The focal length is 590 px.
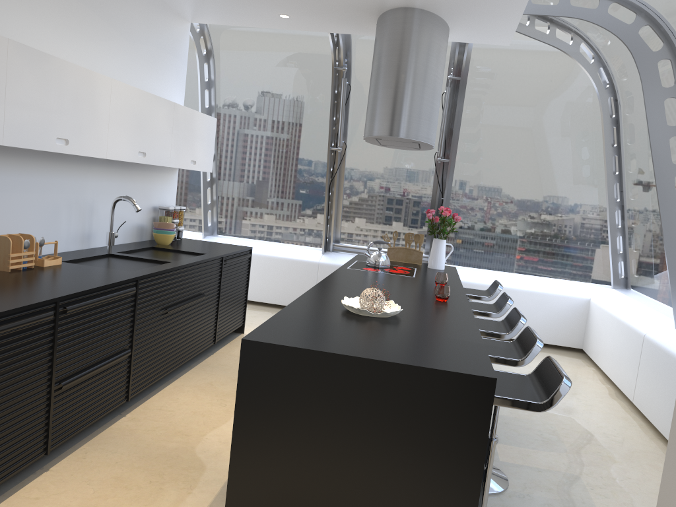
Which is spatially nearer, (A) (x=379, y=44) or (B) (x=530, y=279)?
(A) (x=379, y=44)

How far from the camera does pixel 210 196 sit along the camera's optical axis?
7.36 metres

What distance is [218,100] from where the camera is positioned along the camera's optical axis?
695cm

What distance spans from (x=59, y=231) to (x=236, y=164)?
3432 millimetres

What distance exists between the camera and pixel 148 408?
3671 mm

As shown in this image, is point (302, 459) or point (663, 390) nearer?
point (302, 459)

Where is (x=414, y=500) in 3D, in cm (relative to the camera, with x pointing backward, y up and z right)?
(-230, -97, 30)

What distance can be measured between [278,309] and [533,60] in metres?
3.93

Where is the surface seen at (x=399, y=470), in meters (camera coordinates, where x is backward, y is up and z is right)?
(-2.30, -0.85, 0.24)

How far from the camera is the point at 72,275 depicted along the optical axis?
10.6 feet

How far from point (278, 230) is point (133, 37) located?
10.8 ft

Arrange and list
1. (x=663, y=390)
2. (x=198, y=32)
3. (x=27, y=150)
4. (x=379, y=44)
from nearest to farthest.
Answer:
(x=27, y=150) < (x=663, y=390) < (x=379, y=44) < (x=198, y=32)

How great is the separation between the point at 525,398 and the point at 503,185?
15.3ft

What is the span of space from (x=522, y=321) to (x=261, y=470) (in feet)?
6.22

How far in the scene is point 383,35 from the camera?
455cm

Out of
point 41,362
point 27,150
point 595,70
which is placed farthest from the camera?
point 595,70

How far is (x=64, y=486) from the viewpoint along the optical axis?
2.69 metres

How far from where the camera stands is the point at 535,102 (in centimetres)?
631

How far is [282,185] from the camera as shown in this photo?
7186 millimetres

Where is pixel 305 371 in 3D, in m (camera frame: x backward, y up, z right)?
(-2.32, -0.47, -0.13)

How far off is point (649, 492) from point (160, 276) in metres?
3.17

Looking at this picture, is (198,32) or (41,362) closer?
(41,362)

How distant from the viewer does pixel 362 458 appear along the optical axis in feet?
7.60
